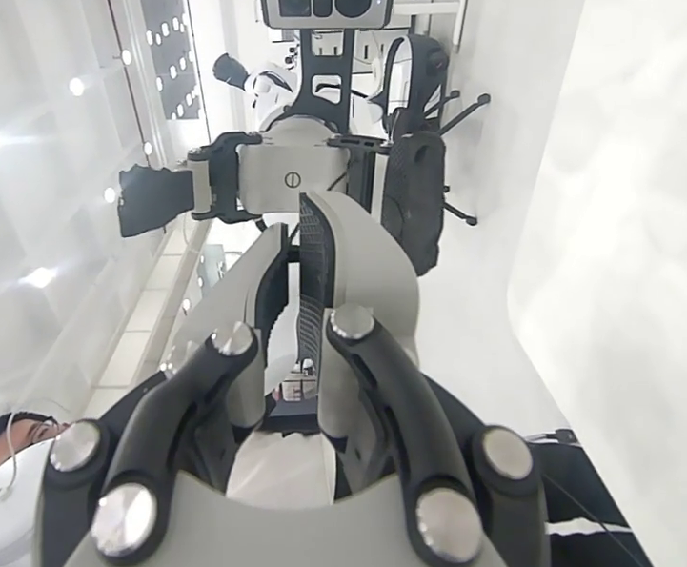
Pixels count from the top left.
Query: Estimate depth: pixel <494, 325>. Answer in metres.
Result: 2.251 metres
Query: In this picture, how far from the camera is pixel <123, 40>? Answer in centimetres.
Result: 566.4 centimetres
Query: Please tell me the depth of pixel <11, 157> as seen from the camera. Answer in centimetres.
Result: 398.9 centimetres
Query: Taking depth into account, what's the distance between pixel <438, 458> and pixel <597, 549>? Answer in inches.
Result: 44.6 inches
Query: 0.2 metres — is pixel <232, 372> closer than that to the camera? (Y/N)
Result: Y
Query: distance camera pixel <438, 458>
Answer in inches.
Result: 2.9 inches
